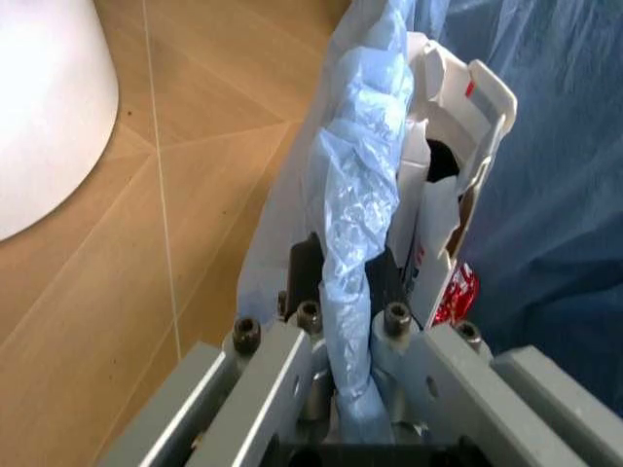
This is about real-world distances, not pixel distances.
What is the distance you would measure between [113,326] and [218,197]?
0.178m

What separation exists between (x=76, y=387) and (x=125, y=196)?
0.187 meters

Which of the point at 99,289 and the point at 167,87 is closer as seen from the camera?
the point at 99,289

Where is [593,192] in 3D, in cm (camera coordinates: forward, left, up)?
(18.0, -16.2, 1.9)

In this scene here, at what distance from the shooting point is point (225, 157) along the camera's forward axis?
1.563 ft

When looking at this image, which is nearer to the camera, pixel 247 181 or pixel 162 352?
pixel 162 352

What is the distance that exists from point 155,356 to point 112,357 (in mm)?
47

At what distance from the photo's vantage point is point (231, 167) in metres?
0.471

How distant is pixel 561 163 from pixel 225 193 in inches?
15.08

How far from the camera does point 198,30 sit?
1.839 feet

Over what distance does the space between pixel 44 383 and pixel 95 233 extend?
14.0 cm

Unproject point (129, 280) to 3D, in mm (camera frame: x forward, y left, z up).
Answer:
(391, 225, -42)

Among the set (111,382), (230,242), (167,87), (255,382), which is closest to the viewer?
(255,382)

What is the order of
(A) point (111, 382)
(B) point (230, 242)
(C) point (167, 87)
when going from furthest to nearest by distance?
1. (C) point (167, 87)
2. (B) point (230, 242)
3. (A) point (111, 382)

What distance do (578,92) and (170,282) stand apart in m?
0.407

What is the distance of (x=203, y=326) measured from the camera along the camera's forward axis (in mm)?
386

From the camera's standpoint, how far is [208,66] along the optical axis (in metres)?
0.535

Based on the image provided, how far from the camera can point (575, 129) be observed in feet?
0.560

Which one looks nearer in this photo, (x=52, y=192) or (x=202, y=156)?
(x=52, y=192)

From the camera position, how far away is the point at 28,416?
0.327 metres

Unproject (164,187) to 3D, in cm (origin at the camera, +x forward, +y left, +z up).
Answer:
(44.3, 20.5, 5.1)

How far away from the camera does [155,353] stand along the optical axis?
368 millimetres

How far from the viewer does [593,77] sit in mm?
156
